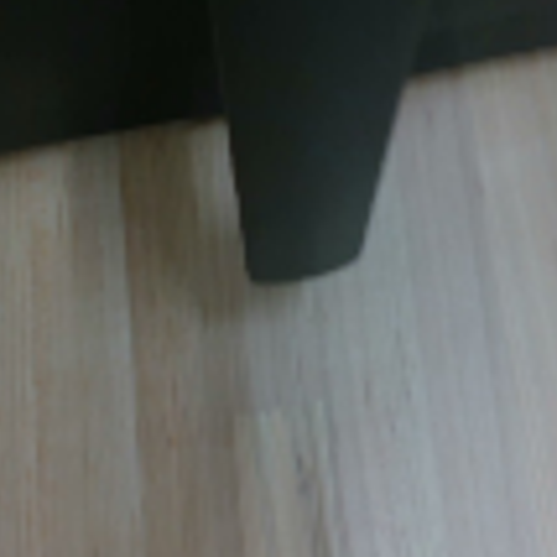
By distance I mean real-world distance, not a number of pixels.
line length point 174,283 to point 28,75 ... 6.6 centimeters.
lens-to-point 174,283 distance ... 21.7 centimeters.
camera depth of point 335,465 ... 20.7 centimeters.
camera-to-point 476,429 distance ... 20.8 centimeters.
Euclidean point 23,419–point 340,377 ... 10.3 centimeters.
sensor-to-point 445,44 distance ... 21.3 centimeters.
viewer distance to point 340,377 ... 21.2 centimeters.
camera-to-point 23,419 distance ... 21.1 centimeters.
